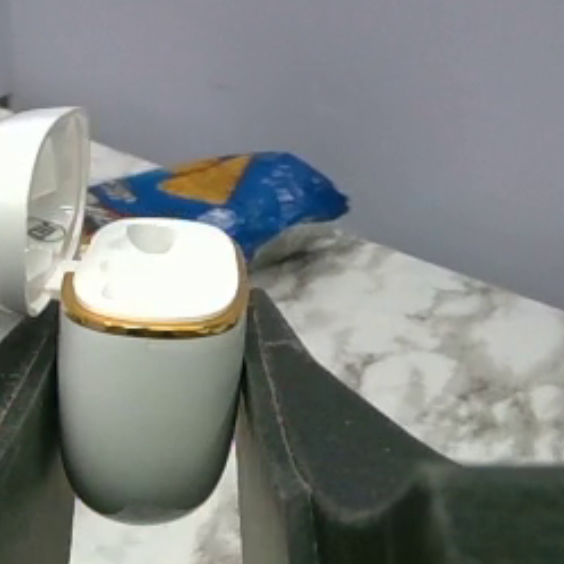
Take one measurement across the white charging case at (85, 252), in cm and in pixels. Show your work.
Actual size ~ 5.3 cm
Endpoints: (6, 121), (219, 474)
Apparent size = sqrt((219 - 6)**2 + (474 - 121)**2) = 412 px
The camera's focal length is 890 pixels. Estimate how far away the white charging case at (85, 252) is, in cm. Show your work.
Depth = focal length * actual size / apparent size = 890 * 5.3 / 412 = 11.4 cm
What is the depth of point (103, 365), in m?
0.099
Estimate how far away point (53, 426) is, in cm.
10.4
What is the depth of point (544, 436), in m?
0.554
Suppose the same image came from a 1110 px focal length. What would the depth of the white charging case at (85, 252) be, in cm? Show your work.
Depth = focal length * actual size / apparent size = 1110 * 5.3 / 412 = 14.3 cm
